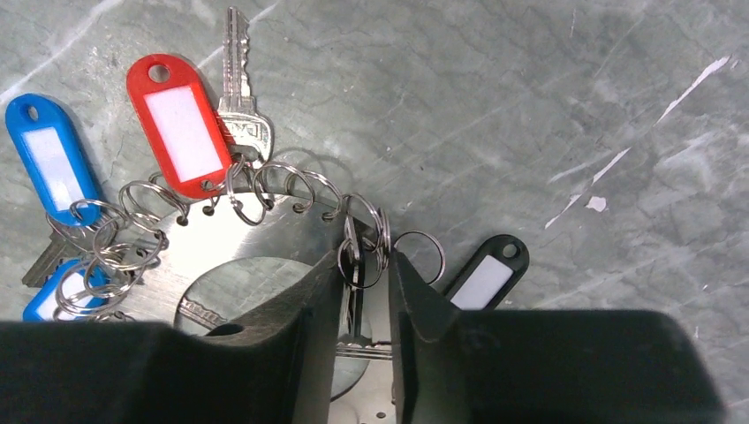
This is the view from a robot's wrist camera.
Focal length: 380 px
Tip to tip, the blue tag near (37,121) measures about 4.9 cm.
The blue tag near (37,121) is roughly 2.0 cm across.
